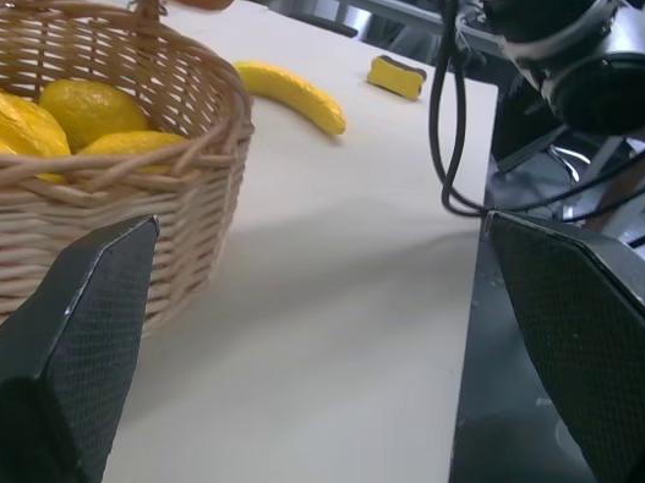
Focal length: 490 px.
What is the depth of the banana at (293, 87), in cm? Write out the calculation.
Actual span ≈ 3.1 cm
Edge pixels: (285, 104), (299, 78)
Span in pixels = √((299 − 285)² + (104 − 78)²) = 30 px
Depth = focal length × actual span / span in pixels = 490 × 3.1 / 30 = 50.6 cm
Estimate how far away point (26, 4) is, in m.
0.282
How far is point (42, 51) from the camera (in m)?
0.299
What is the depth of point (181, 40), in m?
0.292
